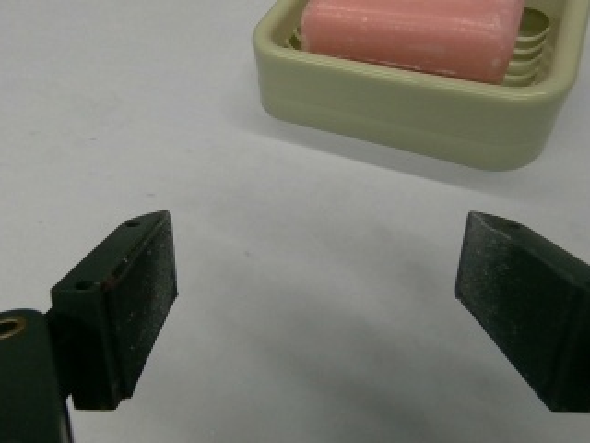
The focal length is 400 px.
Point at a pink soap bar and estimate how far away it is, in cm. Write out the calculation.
Position in the image: (445, 37)
Opposite edges: (303, 41), (513, 41)
Apparent size = 513 - 303 = 210 px
Actual size ≈ 7.2 cm
Depth = focal length · actual size / apparent size = 400 · 7.2 / 210 = 13.7 cm
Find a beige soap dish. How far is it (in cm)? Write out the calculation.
Position in the image: (472, 124)
Opposite edges: (260, 84), (570, 84)
Apparent size = 570 - 260 = 310 px
Actual size ≈ 11.3 cm
Depth = focal length · actual size / apparent size = 400 · 11.3 / 310 = 14.6 cm
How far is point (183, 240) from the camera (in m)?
0.156
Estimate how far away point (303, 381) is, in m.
0.122
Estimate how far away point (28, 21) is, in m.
0.271
